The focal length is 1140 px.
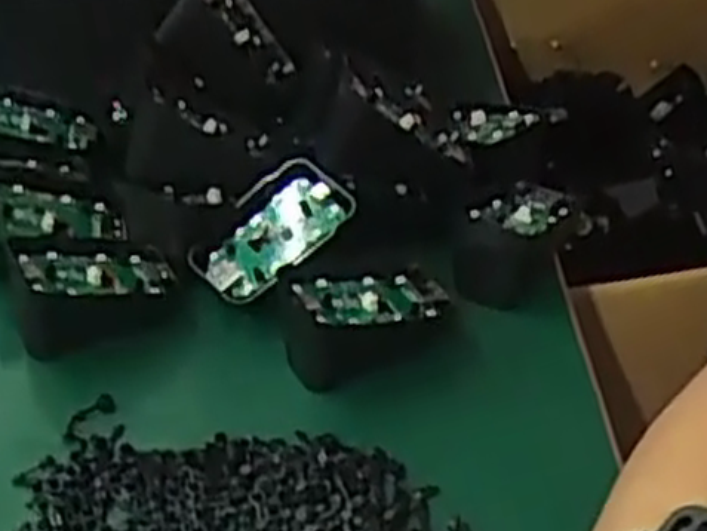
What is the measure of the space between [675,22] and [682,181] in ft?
0.443

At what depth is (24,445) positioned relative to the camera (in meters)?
0.428

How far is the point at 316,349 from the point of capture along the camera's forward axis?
1.441 ft

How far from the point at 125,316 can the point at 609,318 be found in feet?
0.927

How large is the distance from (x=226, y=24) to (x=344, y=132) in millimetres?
81

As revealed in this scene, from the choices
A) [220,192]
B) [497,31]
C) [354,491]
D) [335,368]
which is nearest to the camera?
[354,491]

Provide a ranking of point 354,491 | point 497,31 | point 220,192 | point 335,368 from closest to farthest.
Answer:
point 354,491 → point 335,368 → point 220,192 → point 497,31

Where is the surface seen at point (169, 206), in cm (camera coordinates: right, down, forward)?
(-8.1, -2.5, 50.0)

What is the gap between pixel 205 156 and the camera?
1.649 ft

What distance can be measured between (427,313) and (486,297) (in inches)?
1.61

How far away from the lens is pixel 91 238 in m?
0.512

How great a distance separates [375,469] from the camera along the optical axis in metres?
0.411

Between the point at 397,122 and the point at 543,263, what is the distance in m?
0.086

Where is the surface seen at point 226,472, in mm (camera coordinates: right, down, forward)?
(-47, 77, 415)

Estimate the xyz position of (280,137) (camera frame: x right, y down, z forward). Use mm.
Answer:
(-34, -58, 529)

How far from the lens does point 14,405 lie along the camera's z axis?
17.70 inches

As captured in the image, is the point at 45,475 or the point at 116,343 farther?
the point at 116,343

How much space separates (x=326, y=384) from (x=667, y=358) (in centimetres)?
26.3

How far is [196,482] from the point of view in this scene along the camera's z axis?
16.16 inches

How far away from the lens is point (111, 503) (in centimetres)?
40.4

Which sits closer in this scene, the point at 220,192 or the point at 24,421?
the point at 24,421

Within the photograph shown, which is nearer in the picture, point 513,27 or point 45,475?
point 45,475

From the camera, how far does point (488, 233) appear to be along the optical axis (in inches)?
19.07
